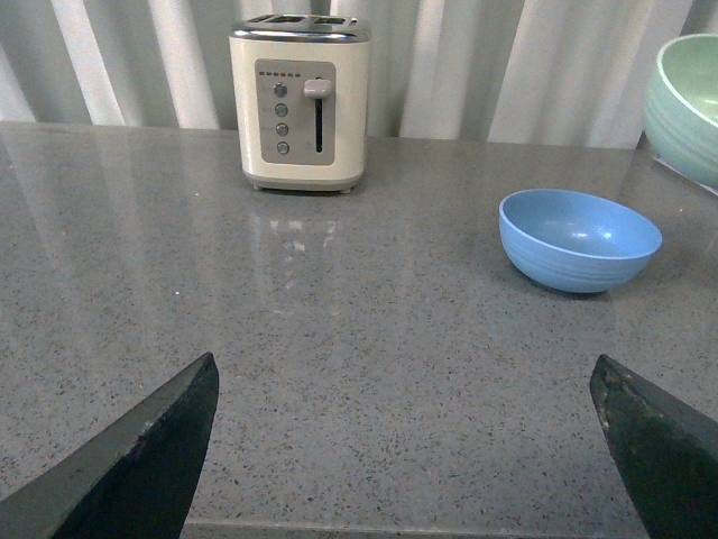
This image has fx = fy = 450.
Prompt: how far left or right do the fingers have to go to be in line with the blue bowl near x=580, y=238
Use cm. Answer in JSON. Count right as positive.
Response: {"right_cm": 21.1}

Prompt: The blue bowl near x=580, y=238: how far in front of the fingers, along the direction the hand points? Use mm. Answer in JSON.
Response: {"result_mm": 322}

